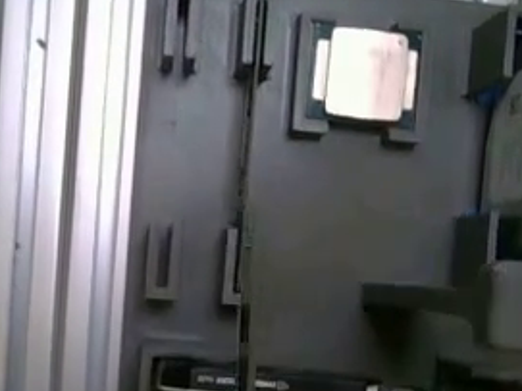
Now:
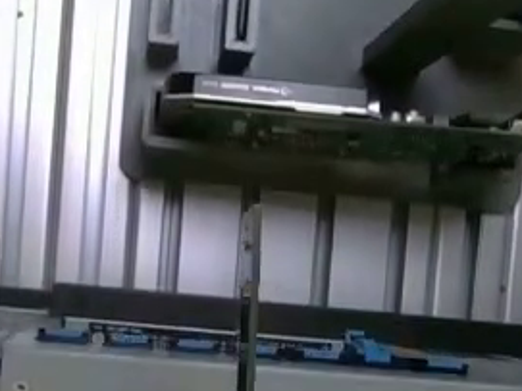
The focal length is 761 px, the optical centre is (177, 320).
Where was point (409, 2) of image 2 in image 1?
[410, 235]
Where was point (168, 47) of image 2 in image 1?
[165, 301]
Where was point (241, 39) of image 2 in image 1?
[238, 292]
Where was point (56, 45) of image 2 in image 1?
[53, 281]
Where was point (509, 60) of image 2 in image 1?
hidden
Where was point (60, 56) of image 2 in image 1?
[57, 293]
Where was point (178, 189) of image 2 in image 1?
out of view
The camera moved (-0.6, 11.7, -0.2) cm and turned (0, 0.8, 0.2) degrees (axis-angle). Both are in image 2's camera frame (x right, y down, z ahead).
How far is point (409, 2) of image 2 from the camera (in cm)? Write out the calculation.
In image 1: (410, 235)
Lens distortion: small
Corrected for the turn = (410, 235) rotated by (0, -0.8, -0.2) degrees = (398, 235)
Parallax in y = 235 - 2 = 233 px
Pixels from centre = 235 - 320 = -85 px
Depth = (focal length * move down - pixels from centre * move ahead) / parallax = (761 * 11.7 - (-85) * (-0.2)) / 233 = (8903.7 - 17) / 233 = 8886.7 / 233 = 38.1 cm
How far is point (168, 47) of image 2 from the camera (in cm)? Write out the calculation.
In image 1: (165, 301)
Lens distortion: small
Corrected for the turn = (165, 301) rotated by (0, -0.8, -0.2) degrees = (154, 301)
Parallax in y = 301 - 47 = 254 px
Pixels from centre = 301 - 320 = -19 px
Depth = (focal length * move down - pixels from centre * move ahead) / parallax = (761 * 11.7 - (-19) * (-0.2)) / 254 = (8903.7 - 3.8) / 254 = 8899.9 / 254 = 35.0 cm
